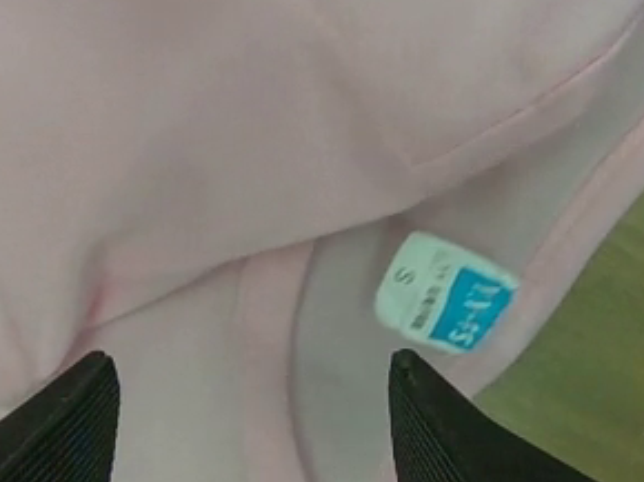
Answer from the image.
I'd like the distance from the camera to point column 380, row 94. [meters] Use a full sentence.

Looking through the camera, point column 380, row 94 is about 0.199 meters away.

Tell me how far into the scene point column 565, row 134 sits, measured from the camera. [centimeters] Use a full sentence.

The estimated depth of point column 565, row 134 from the camera is 20.0 centimeters.

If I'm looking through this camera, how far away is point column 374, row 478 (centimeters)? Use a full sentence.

Point column 374, row 478 lies at roughly 22.4 centimeters from the camera.

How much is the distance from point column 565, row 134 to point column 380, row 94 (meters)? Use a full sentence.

Point column 565, row 134 and point column 380, row 94 are 0.043 meters apart.

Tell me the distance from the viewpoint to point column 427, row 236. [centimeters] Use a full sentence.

The distance from the camera to point column 427, row 236 is 20.7 centimeters.

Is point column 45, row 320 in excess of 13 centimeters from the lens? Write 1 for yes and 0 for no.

1

